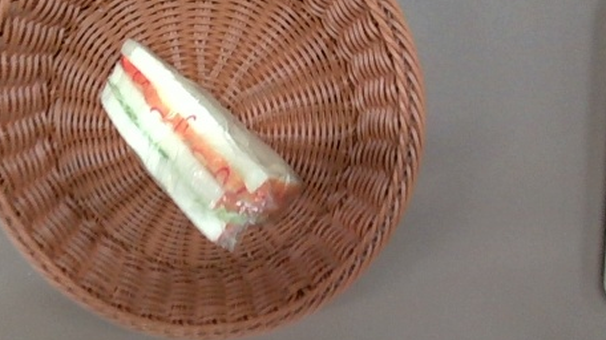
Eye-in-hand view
Query: Which side of centre, right or left, is the only one the sandwich is present in?
A: right B: left
Result: B
Query: Would taping a card over the right half of the image leave the basket seen at [33, 83] mostly uncovered?
A: yes B: no
Result: A
Query: Suppose the left side of the image were blacked out. Would the sandwich be hidden?
A: yes B: no
Result: A
